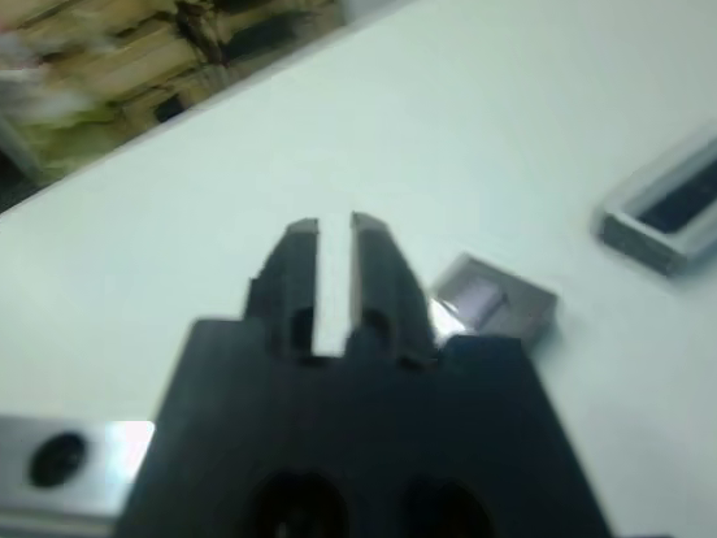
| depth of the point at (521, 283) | 20.2 centimeters |
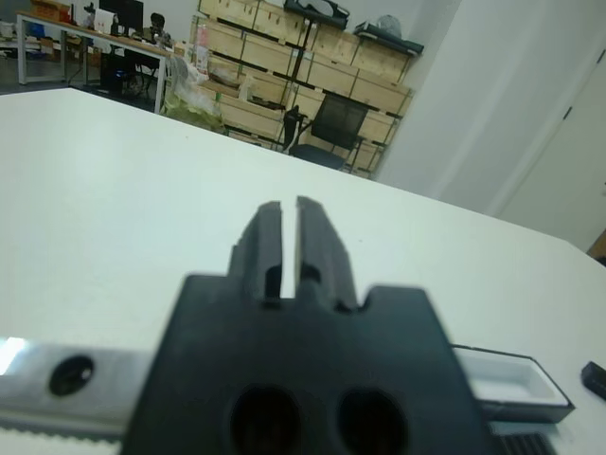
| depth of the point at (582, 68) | 213.8 centimeters |
